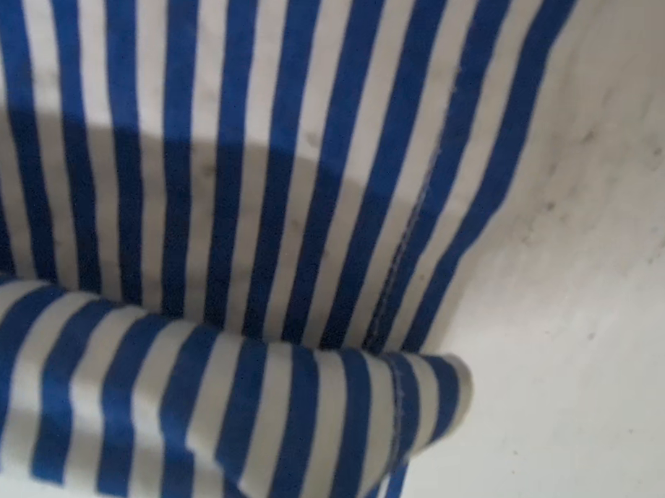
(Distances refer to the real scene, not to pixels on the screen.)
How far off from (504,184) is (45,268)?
9.4cm

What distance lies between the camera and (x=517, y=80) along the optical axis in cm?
8.2

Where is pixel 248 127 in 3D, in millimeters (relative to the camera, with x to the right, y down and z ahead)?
(-15, -20, 82)

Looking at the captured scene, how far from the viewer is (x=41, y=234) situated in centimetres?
9.3

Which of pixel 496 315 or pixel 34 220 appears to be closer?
pixel 34 220

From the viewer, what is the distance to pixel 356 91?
0.080 m

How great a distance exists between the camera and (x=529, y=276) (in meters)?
0.108

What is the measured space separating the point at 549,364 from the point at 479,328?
22 mm

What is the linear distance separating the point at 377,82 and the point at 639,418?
0.116 meters

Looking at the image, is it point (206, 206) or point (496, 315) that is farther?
point (496, 315)

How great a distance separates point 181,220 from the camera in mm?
93

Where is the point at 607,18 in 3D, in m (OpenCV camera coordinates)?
(0.043, -0.034, 0.078)

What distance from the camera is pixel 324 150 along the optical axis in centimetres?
8.6

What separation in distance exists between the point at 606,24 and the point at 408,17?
32mm

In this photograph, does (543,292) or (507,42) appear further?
(543,292)

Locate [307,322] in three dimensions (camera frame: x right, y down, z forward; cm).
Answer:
(-0.6, 1.5, 10.9)

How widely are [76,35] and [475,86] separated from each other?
0.210 feet

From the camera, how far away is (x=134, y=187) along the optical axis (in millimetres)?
88

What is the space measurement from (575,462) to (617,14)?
0.119 m

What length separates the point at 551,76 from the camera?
0.082 metres

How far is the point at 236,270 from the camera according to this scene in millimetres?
101
